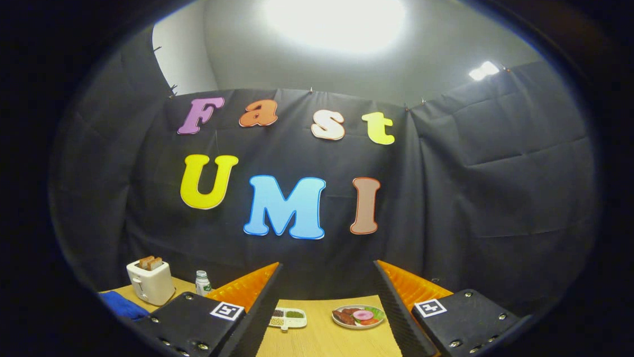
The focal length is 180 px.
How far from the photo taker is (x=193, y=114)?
739mm

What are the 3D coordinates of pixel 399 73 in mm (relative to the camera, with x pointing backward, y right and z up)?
(-1090, 634, 986)

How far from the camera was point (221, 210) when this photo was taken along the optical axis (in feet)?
2.230

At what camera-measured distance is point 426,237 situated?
725 millimetres

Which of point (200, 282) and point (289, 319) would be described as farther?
point (289, 319)

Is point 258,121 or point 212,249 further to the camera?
point 258,121

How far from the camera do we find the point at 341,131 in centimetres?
84.1

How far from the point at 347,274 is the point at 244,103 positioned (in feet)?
3.533

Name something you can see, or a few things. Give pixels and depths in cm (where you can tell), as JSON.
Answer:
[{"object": "blue cloth", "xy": [122, 306]}, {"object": "small bottle", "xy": [202, 282], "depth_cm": 39.4}, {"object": "wooden table", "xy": [324, 348]}, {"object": "small divided tray", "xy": [288, 318], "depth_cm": 45.3}]

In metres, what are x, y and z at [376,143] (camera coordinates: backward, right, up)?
(-0.860, 0.297, 0.206)

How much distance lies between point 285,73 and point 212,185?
3.843 ft

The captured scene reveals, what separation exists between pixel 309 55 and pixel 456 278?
184.2 cm

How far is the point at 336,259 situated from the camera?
0.718 m

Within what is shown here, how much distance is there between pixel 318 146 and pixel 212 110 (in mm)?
609

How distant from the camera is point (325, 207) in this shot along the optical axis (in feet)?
2.482

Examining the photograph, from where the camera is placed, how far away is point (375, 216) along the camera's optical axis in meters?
0.788

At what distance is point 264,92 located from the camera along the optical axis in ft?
2.715

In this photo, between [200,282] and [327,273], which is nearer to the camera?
[200,282]
